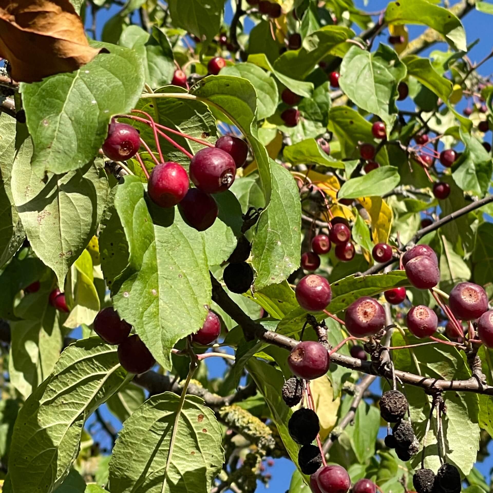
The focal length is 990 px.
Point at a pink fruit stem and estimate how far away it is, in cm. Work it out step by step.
Pixel: (154, 130)
Edge pixels: (140, 109), (163, 161)
Size in pixels = sqrt((163 - 140)^2 + (161 - 109)^2) = 57 px
Real size ≈ 2.0 cm
Distance from the camera = focal length * real size / size in pixels = 990 * 2.0 / 57 = 34.7 cm
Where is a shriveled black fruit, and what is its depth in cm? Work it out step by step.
Pixel: (303, 426)
Edge pixels: (302, 444), (305, 408)
Size in pixels = sqrt((305 - 302)^2 + (444 - 408)^2) = 36 px
Real size ≈ 1.3 cm
Distance from the camera = focal length * real size / size in pixels = 990 * 1.3 / 36 = 35.8 cm
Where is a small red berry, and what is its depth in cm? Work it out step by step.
Pixel: (313, 293)
Edge pixels: (305, 275), (321, 310)
Size in pixels = sqrt((321 - 305)^2 + (310 - 275)^2) = 38 px
Real size ≈ 1.4 cm
Distance from the camera = focal length * real size / size in pixels = 990 * 1.4 / 38 = 36.5 cm
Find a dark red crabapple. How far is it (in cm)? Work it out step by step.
Pixel: (167, 184)
Edge pixels: (160, 206), (174, 162)
Size in pixels = sqrt((174 - 160)^2 + (206 - 162)^2) = 46 px
Real size ≈ 1.5 cm
Distance from the camera = focal length * real size / size in pixels = 990 * 1.5 / 46 = 32.3 cm
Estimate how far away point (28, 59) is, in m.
0.309
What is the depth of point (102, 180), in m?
0.353
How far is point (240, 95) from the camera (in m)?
0.348
